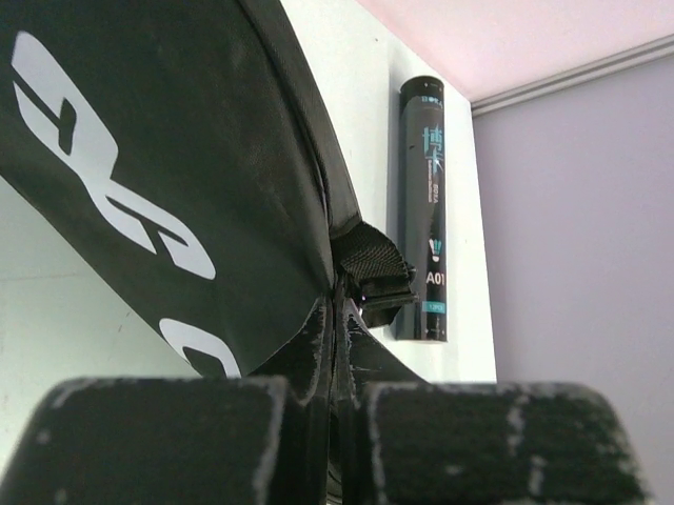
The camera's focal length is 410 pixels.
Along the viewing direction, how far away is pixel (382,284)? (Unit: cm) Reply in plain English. Looking through the camera, pixel (382,284) is about 16.0 centimetres away.
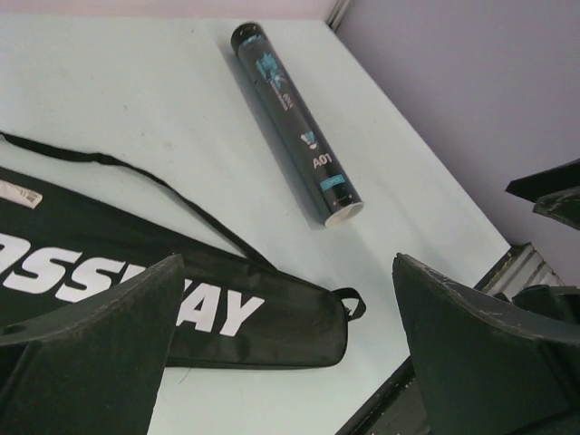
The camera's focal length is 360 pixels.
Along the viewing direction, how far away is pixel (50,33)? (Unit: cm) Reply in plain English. Looking through the camera, pixel (50,33) is about 50.8 centimetres away.
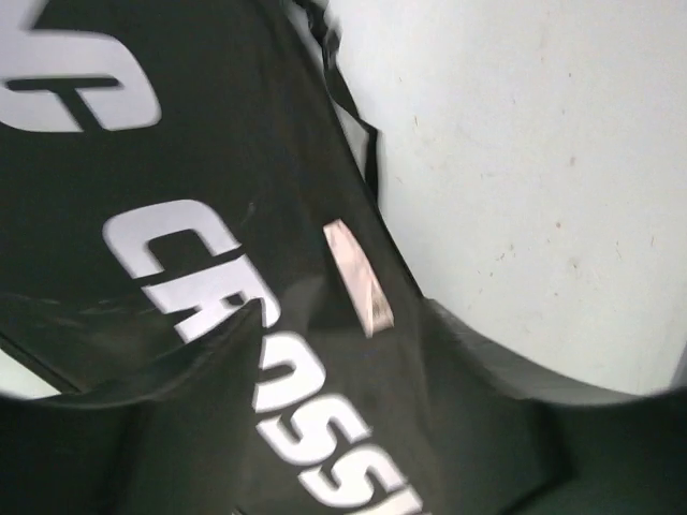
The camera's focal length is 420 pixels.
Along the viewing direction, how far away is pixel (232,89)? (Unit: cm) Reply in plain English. Looking through the camera, pixel (232,89) is about 23.6 centimetres away.
